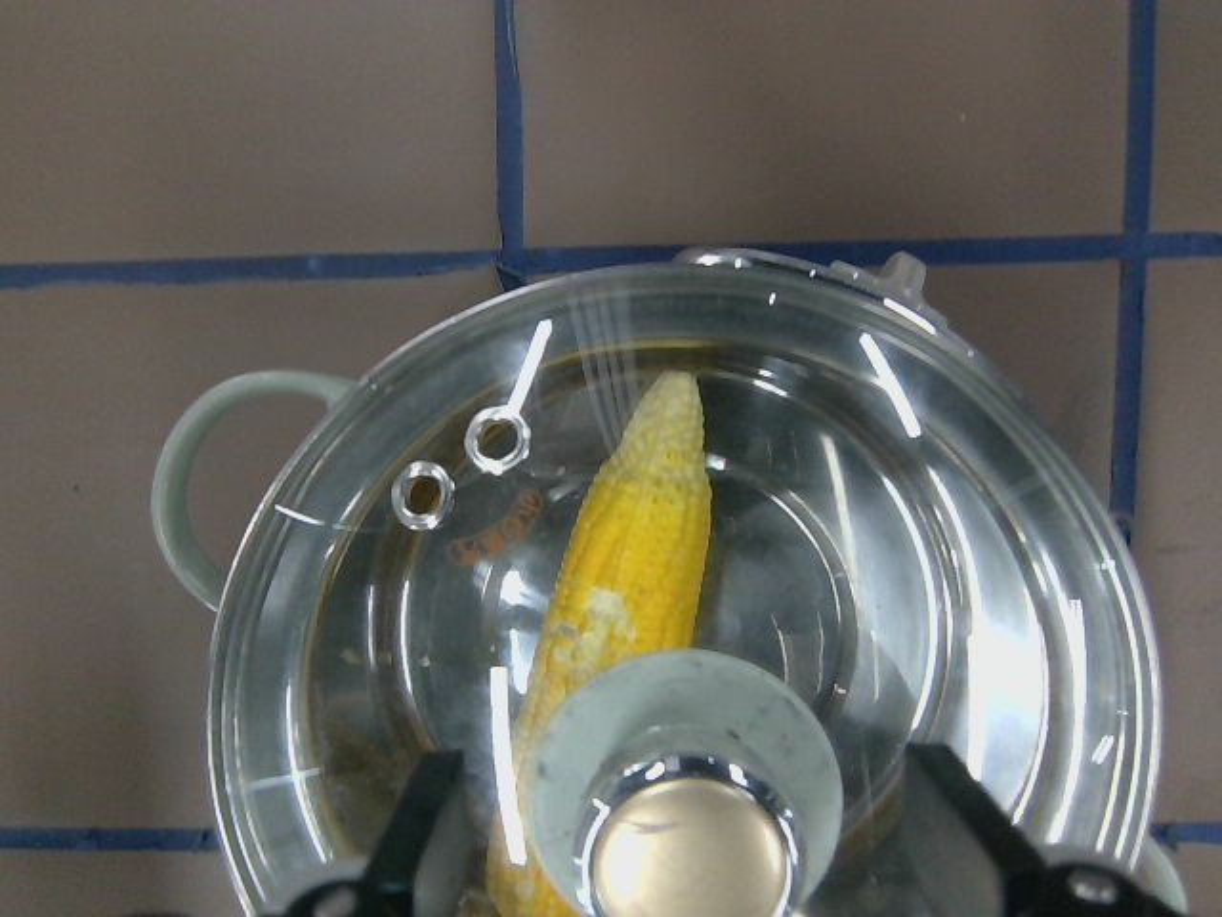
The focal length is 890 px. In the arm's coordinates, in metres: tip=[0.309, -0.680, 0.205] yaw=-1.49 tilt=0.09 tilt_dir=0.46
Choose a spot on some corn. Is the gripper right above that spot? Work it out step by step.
Corn: pixel (625, 597)
Going straight down, the gripper lands at: (678, 759)
Gap right in the picture ≈ -0.013 m
Gap up in the picture ≈ 0.014 m
Picture right, in the arm's axes = (cos(yaw), sin(yaw)) = (cos(-1.49), sin(-1.49)) = (0.081, -0.997)
Picture up, in the arm's axes = (-sin(yaw), cos(yaw)) = (0.997, 0.081)
Move = gap right × picture right + gap up × picture up = -0.013 × (0.081, -0.997) + 0.014 × (0.997, 0.081) = (0.013, 0.014) m
Target = tip + move = (0.309, -0.680) + (0.013, 0.014) = (0.322, -0.666) m
Distance to move = √(0.013² + 0.014²) = 0.019 m
Lined up (within 0.02 m)? 0.019 < 0.02, so yes
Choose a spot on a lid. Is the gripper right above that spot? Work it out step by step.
Lid: pixel (913, 562)
Going straight down, the gripper lands at: (678, 759)
Gap right in the picture ≈ 0.082 m
Gap up in the picture ≈ 0.018 m
Picture right, in the arm's axes = (cos(yaw), sin(yaw)) = (cos(-1.49), sin(-1.49)) = (0.081, -0.997)
Picture up, in the arm's axes = (-sin(yaw), cos(yaw)) = (0.997, 0.081)
Move = gap right × picture right + gap up × picture up = 0.082 × (0.081, -0.997) + 0.018 × (0.997, 0.081) = (0.025, -0.080) m
Target = tip + move = (0.309, -0.680) + (0.025, -0.080) = (0.334, -0.760) m
Distance to move = √(0.025² + (-0.080)²) = 0.084 m
Lined up (within 0.02 m)? 0.084 ≥ 0.02, so no
